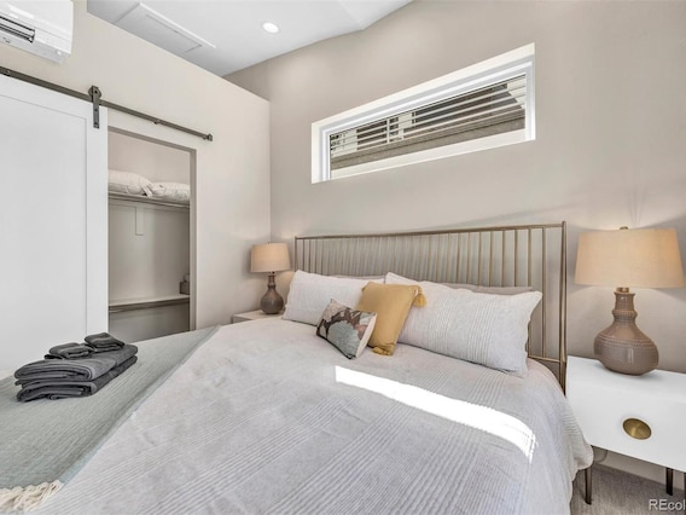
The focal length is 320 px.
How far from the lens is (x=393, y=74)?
2.61m

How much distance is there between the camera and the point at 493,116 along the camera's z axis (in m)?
2.24

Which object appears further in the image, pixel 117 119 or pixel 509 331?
pixel 117 119

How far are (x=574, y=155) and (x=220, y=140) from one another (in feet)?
9.08

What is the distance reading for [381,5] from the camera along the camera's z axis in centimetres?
253

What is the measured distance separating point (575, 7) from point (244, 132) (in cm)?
268

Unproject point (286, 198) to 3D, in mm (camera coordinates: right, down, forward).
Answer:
(-579, -601, 3306)

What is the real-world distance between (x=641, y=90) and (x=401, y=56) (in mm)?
1574

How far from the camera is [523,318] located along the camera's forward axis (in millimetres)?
1504

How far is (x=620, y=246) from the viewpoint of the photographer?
139 cm

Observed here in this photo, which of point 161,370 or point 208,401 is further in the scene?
point 161,370

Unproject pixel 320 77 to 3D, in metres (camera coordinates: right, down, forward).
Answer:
(-0.21, -1.69, 3.04)

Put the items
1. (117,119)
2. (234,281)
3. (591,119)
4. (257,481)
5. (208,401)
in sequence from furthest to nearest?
(234,281)
(117,119)
(591,119)
(208,401)
(257,481)

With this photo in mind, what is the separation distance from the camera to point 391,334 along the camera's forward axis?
1.67m

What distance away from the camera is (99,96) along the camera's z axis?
216cm

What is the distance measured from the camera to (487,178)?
6.95ft

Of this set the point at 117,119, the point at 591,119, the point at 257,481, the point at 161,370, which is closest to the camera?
the point at 257,481

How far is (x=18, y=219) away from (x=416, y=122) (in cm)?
273

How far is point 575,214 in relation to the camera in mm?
1819

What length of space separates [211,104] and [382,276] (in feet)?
7.19

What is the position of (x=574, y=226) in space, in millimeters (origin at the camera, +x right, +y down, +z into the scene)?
(1298, -172, 1820)

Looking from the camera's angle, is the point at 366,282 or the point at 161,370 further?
the point at 366,282

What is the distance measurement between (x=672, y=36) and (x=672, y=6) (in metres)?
0.14
